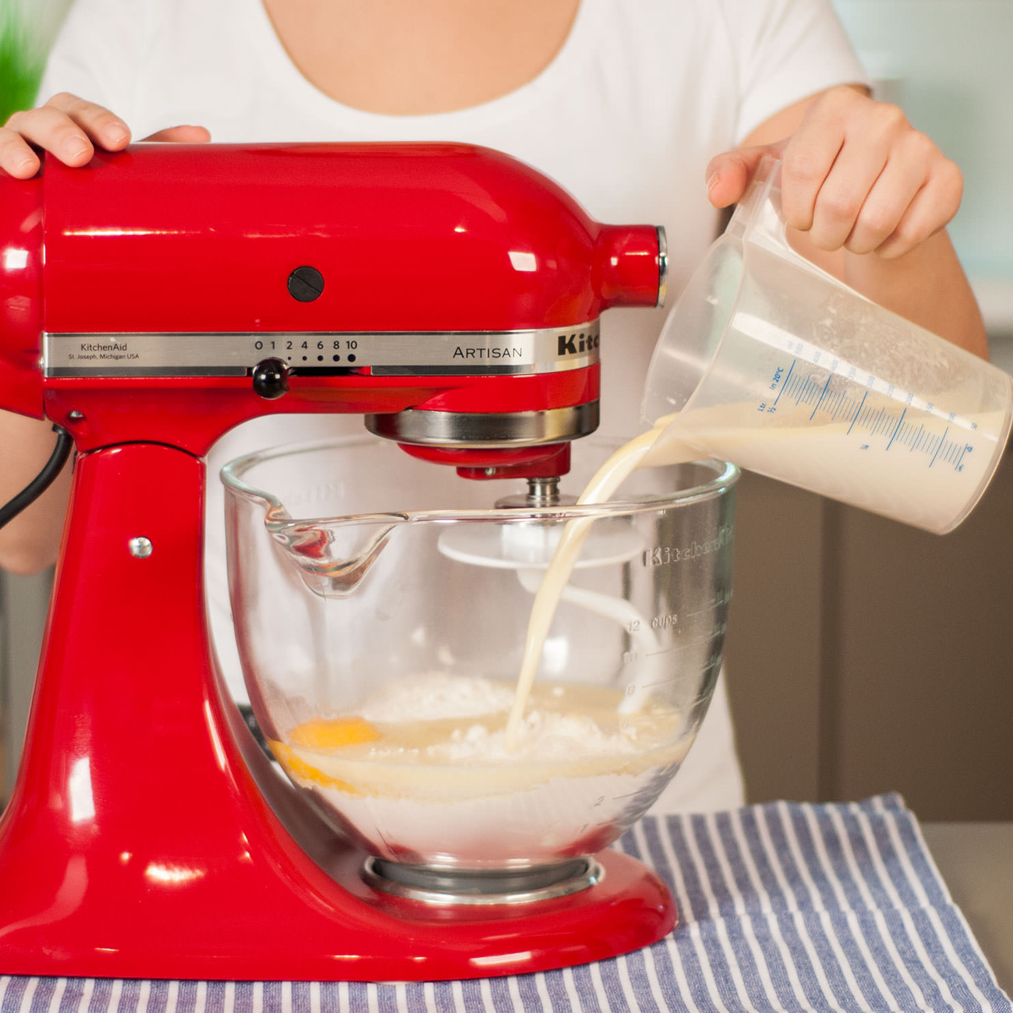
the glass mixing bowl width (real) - 207mm
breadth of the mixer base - 228mm
